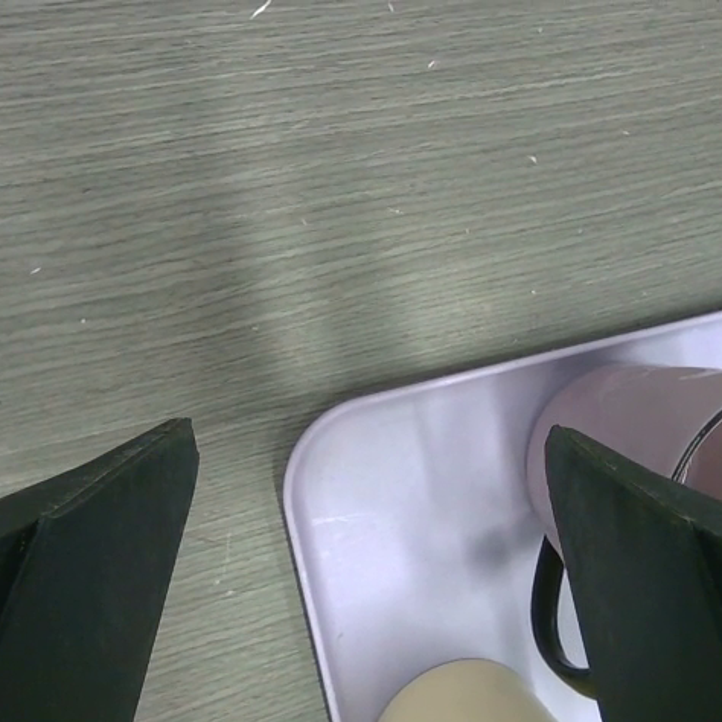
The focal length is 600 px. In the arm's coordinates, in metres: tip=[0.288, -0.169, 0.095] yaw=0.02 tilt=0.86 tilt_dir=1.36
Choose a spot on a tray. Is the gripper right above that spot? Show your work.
Tray: at (413, 526)
Spot straight below the gripper: (317, 402)
Offset right in the image ~ 0.039 m
Offset up in the image ~ -0.051 m
Image right, in the arm's axes = (cos(yaw), sin(yaw)) = (cos(0.02), sin(0.02)) = (1.000, 0.020)
Image up, in the arm's axes = (-sin(yaw), cos(yaw)) = (-0.020, 1.000)
Move = offset right * image right + offset up * image up = 0.039 * (1.000, 0.020) + (-0.051) * (-0.020, 1.000) = (0.040, -0.050) m
Goal = tip + move = (0.288, -0.169) + (0.040, -0.050) = (0.328, -0.219) m
Length of the move = sqrt(0.040**2 + (-0.050)**2) = 0.064 m
Lined up (within 0.02 m)? 0.064 >= 0.02, so no
